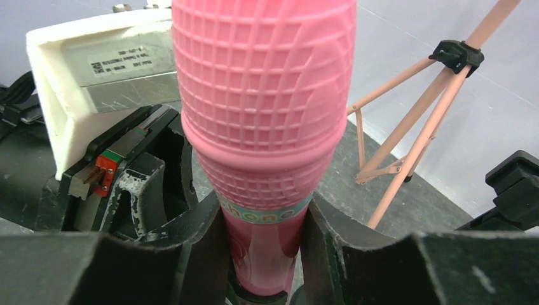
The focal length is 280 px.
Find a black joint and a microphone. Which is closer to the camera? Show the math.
Black joint: at (454, 53), depth ≈ 34.5 cm
Microphone: at (264, 50), depth ≈ 5.0 cm
Compare the depths: 5.0 < 34.5
Closer to the camera: microphone
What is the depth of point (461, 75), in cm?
33.9
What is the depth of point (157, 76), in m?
0.086
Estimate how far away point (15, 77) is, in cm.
49.3
